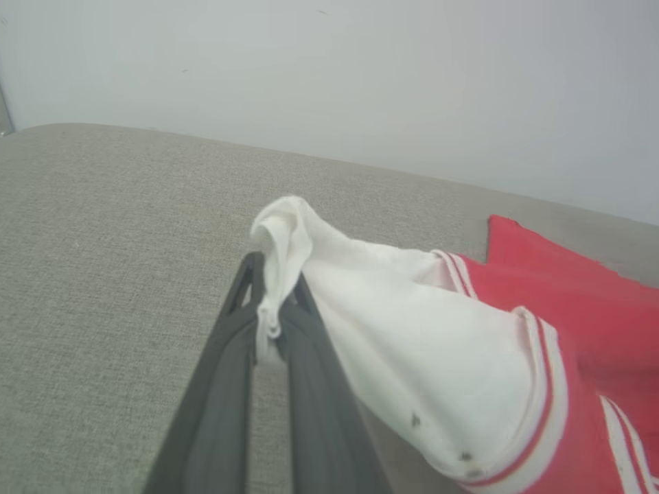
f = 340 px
Checking: how far is the surface at x=16, y=290 from the pale wall seen at x=329, y=82?
50.8 cm
Tell me the distance from the camera to the pale wall seen at x=329, y=82.
54.7 cm
Where along the depth axis is the surface at x=235, y=89, counting from the camera?
54.3 cm
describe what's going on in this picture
a dark two-fingered gripper is pinching the white part of a red and white garment. the garment is on a grey, fabric-looking surface, with a plain pale wall behind it.
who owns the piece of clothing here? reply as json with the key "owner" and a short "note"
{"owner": null, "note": "can't tell who owns it from a photo"}
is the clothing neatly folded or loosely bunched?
it's loosely bunched, not neatly folded.
